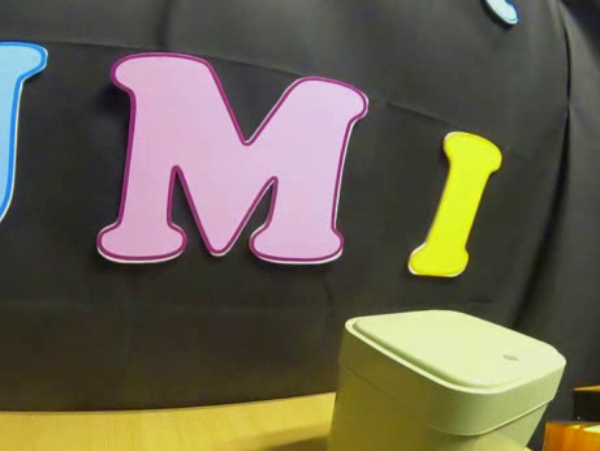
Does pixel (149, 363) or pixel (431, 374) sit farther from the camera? pixel (149, 363)
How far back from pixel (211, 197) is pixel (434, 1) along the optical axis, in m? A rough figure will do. 0.09
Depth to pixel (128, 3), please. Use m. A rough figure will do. 0.43
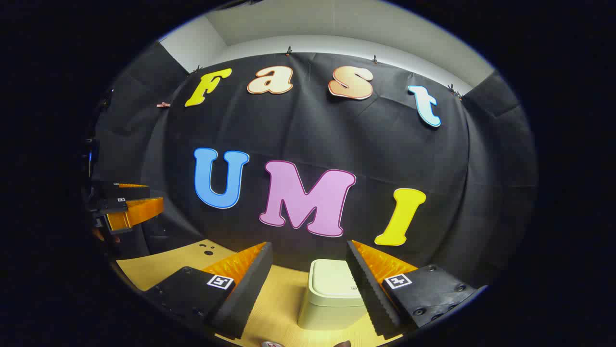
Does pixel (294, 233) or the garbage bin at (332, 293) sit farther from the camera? pixel (294, 233)
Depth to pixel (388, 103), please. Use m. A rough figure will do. 0.53
